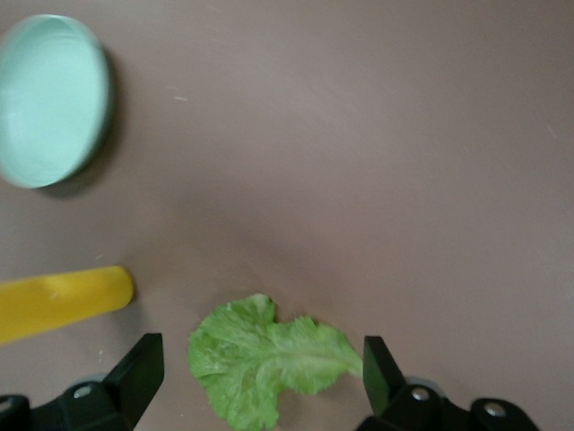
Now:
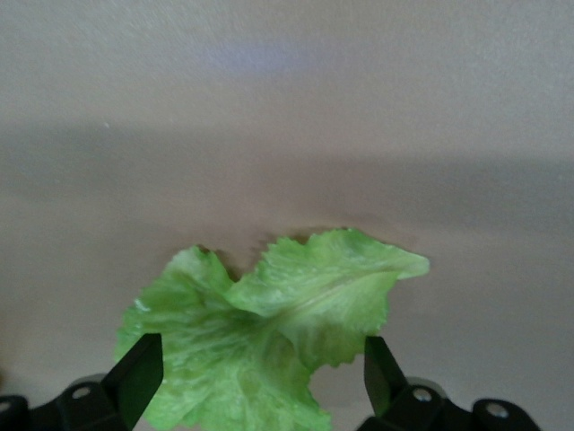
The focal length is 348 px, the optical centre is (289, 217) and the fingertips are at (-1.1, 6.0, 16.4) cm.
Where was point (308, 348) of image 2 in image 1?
[288, 377]
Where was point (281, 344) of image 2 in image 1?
[276, 368]
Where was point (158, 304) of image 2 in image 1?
[236, 310]
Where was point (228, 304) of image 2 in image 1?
[264, 332]
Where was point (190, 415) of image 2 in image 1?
[207, 378]
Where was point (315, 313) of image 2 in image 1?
[301, 362]
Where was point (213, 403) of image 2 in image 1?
[223, 379]
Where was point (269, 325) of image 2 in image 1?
[277, 355]
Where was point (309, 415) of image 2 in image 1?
[267, 415]
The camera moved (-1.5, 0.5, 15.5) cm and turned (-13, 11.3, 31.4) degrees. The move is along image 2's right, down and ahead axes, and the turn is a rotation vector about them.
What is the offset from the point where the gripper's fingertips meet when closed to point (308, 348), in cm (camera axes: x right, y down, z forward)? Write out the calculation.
In image 1: (288, 377)
Lens distortion: small
With the camera's turn undone = (288, 377) rotated by (13, -11.3, -31.4) degrees = (282, 289)
Parallax in y = 289 - 348 = -59 px
Pixels from centre = 289 - 217 = 72 px
Depth = (focal length × move down - pixels from centre × move ahead) / parallax = (348 × 0.5 - 72 × 15.5) / (-59) = (174 - 1116) / (-59) = -942 / (-59) = 16.0 cm
Right of the camera = (x - centre x) × depth / focal length = (308 - 289) × 16.0 / 348 = 0.9 cm
Down from the camera = (y - centre y) × depth / focal length = (348 - 217) × 16.0 / 348 = 6.0 cm
From the fingertips = (right, down, depth) - fingertips = (0.9, 6.0, 16.0) - (-1.1, 6.0, 16.4) = (2.0, 0.0, -0.4) cm
Between the fingers? yes
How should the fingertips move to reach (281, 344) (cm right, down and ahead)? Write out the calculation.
In image 1: (276, 368)
Lens distortion: small
With the camera's turn undone = (276, 368) rotated by (13, -11.3, -31.4) degrees = (269, 289)
Parallax in y = 289 - 344 = -55 px
Pixels from centre = 289 - 217 = 72 px
Depth = (focal length × move down - pixels from centre × move ahead) / parallax = (348 × 0.5 - 72 × 15.5) / (-55) = (174 - 1116) / (-55) = -942 / (-55) = 17.1 cm
Right of the camera = (x - centre x) × depth / focal length = (281 - 289) × 17.1 / 348 = -0.4 cm
Down from the camera = (y - centre y) × depth / focal length = (344 - 217) × 17.1 / 348 = 6.2 cm
From the fingertips = (right, down, depth) - fingertips = (-0.4, 6.2, 17.1) - (-1.1, 6.0, 16.4) = (0.7, 0.2, 0.7) cm
Between the fingers? maybe
